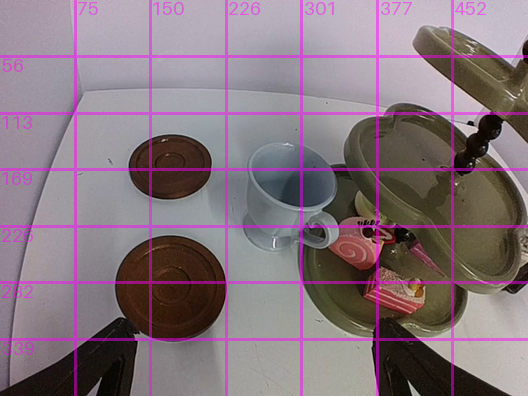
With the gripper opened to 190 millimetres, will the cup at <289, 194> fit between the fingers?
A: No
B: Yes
B

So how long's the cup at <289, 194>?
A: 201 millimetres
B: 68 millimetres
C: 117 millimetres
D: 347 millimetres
C

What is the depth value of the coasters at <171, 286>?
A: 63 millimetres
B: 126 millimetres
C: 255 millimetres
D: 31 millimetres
C

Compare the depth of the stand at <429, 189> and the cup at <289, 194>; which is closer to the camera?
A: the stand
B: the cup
A

